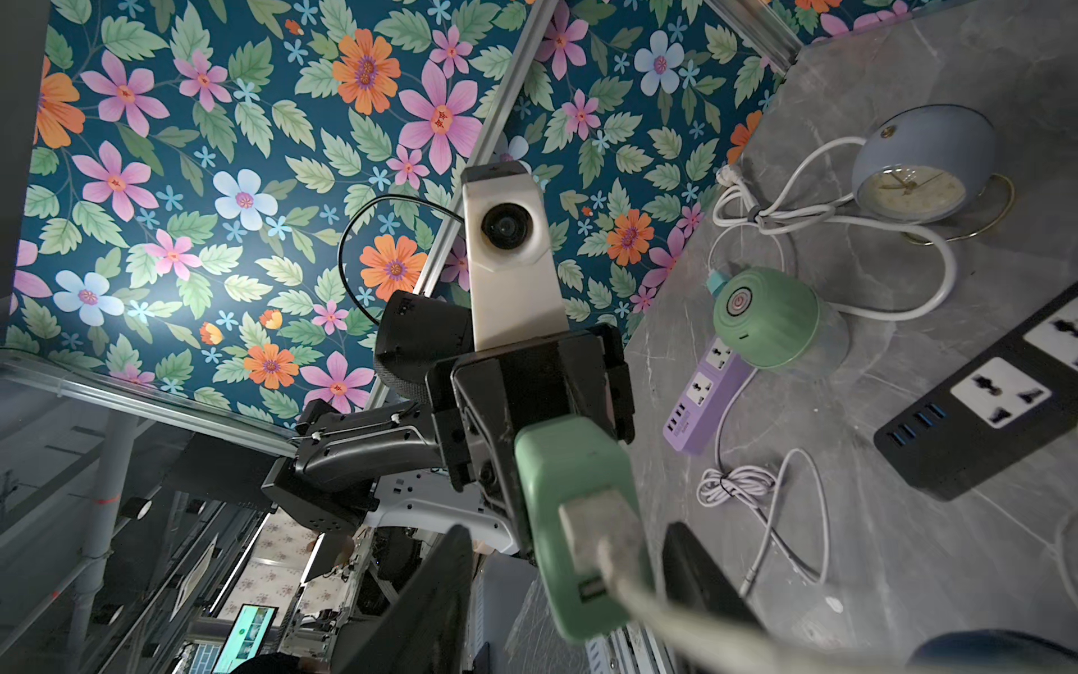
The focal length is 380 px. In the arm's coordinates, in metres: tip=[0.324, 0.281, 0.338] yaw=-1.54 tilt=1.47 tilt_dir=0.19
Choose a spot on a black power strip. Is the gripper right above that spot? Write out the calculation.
Black power strip: at (1001, 408)
Spot straight below the gripper: (558, 543)
Offset right in the picture ~ 0.080 m
Offset up in the picture ~ 0.121 m
Picture right, in the arm's axes = (cos(yaw), sin(yaw)) = (cos(-1.54), sin(-1.54)) = (0.031, -1.000)
Picture up, in the arm's axes = (-sin(yaw), cos(yaw)) = (1.000, 0.031)
Move = offset right * picture right + offset up * picture up = 0.080 * (0.031, -1.000) + 0.121 * (1.000, 0.031) = (0.123, -0.076) m
Goal = tip + move = (0.324, 0.281) + (0.123, -0.076) = (0.447, 0.205) m
Length of the move = sqrt(0.123**2 + (-0.076)**2) = 0.145 m
Lined up (within 0.02 m)? 0.145 >= 0.02, so no
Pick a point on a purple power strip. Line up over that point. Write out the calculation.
Purple power strip: at (720, 375)
Spot straight below the gripper: (558, 543)
Offset right in the picture ~ -0.084 m (measured in the arm's xy plane; from this camera angle, the point appears right of the landing spot)
Offset up in the picture ~ 0.292 m
Picture right, in the arm's axes = (cos(yaw), sin(yaw)) = (cos(-1.54), sin(-1.54)) = (0.031, -1.000)
Picture up, in the arm's axes = (-sin(yaw), cos(yaw)) = (1.000, 0.031)
Move = offset right * picture right + offset up * picture up = -0.084 * (0.031, -1.000) + 0.292 * (1.000, 0.031) = (0.289, 0.093) m
Goal = tip + move = (0.324, 0.281) + (0.289, 0.093) = (0.613, 0.374) m
Length of the move = sqrt(0.289**2 + 0.093**2) = 0.304 m
Lined up to begin with (within 0.02 m)? 0.304 >= 0.02, so no
